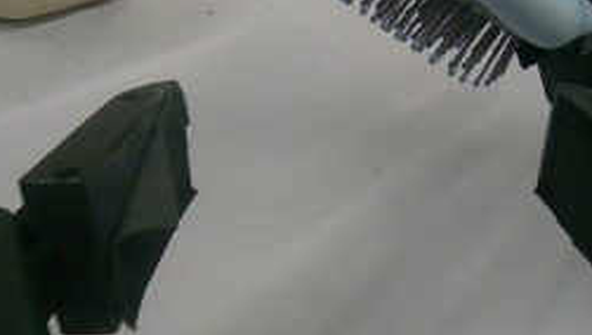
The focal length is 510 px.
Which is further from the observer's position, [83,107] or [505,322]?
[83,107]

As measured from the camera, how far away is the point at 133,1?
0.939ft

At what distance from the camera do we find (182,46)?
0.270 metres

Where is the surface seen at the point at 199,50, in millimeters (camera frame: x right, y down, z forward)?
(-50, -62, 271)

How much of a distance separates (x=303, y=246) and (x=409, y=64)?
0.514 feet

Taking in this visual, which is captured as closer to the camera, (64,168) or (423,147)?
(64,168)

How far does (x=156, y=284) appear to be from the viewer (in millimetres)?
180

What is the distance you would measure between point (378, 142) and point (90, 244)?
0.193 m

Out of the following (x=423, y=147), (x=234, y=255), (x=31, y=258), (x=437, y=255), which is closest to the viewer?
(x=31, y=258)

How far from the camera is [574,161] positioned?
0.292 feet

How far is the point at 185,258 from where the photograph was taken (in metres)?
0.189

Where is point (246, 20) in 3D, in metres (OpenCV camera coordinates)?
(-0.029, -0.087, 0.300)

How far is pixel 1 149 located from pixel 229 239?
0.094 metres

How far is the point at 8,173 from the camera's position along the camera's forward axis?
19.7cm

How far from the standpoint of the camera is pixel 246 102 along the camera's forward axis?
252 mm

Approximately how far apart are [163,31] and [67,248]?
0.218m

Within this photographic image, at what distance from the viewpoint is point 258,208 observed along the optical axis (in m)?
0.211

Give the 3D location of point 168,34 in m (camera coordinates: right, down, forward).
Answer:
(-0.067, -0.071, 0.274)

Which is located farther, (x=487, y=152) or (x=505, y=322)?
(x=487, y=152)

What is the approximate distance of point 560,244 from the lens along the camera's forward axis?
236 mm

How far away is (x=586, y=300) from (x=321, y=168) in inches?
5.14

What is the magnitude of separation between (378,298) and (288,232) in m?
0.043

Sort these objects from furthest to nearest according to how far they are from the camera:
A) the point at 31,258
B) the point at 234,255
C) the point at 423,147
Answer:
the point at 423,147, the point at 234,255, the point at 31,258
